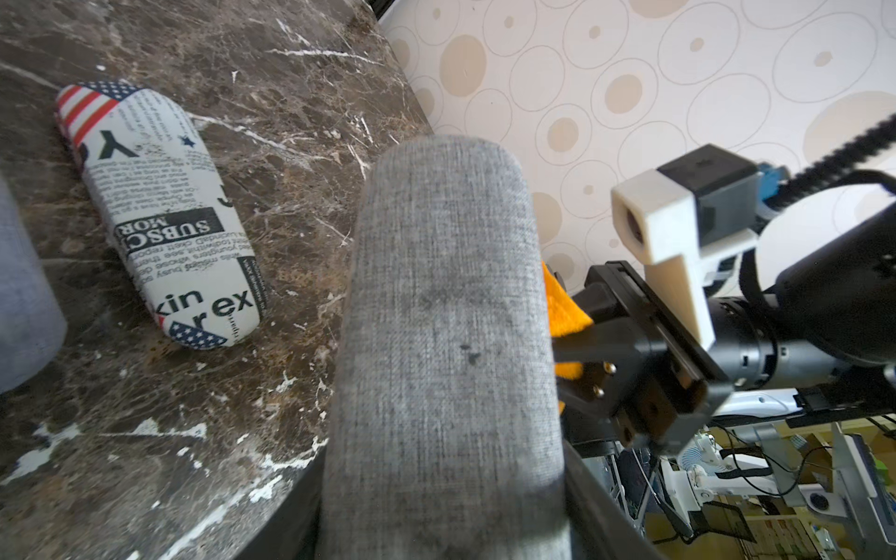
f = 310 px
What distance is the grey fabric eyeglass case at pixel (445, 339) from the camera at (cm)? 7.9 cm
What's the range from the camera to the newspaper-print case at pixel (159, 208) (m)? 0.173 m
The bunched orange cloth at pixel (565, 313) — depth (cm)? 17.2 cm
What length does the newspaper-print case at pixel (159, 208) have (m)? 0.159 m
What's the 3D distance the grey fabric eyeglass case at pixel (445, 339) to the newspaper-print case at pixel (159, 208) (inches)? 7.5 in
